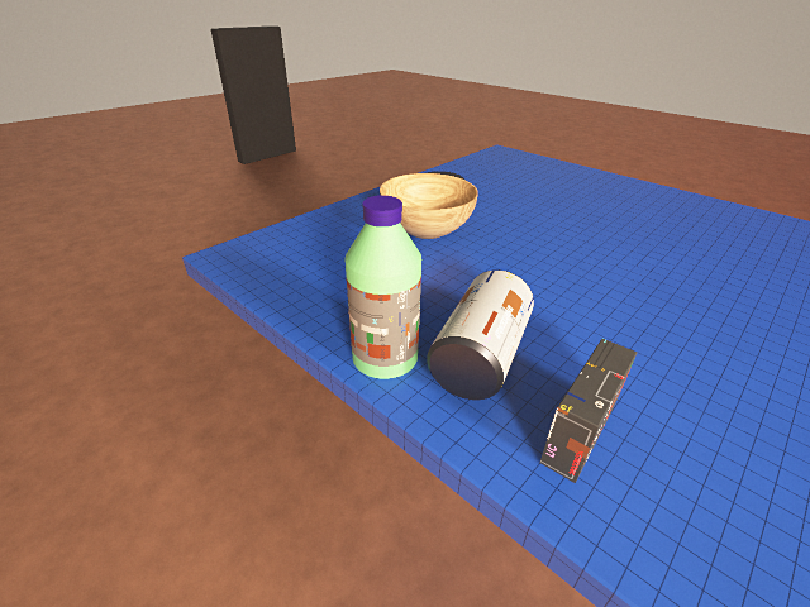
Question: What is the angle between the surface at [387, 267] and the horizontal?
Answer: Approx. 59 degrees.

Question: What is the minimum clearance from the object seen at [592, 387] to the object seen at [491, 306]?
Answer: Approx. 49 millimeters.

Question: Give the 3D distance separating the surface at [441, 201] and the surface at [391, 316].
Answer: Approx. 358 millimeters.

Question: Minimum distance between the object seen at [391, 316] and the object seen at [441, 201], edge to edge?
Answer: Approx. 176 millimeters.

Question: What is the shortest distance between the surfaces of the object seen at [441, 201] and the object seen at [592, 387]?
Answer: Approx. 272 millimeters.

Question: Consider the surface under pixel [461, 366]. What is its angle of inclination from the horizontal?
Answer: Approx. 90 degrees.

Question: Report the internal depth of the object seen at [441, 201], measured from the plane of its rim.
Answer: Approx. 60 millimeters.

